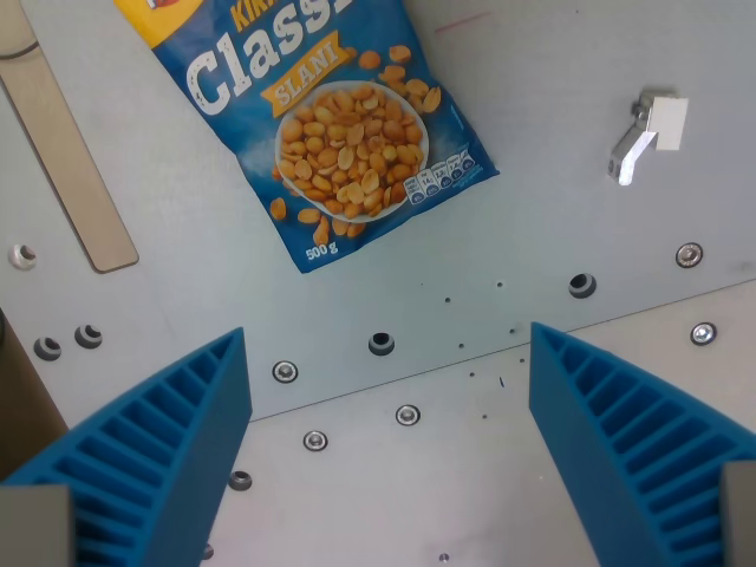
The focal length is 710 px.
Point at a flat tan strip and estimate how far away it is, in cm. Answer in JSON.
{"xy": [64, 152], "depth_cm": 44.3}
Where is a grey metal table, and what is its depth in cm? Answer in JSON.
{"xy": [554, 201], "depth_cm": 46.6}
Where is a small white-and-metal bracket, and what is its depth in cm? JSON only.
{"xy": [647, 130], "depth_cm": 43.4}
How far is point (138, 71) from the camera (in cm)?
42.3
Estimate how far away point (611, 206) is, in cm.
46.9
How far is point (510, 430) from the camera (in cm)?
54.1
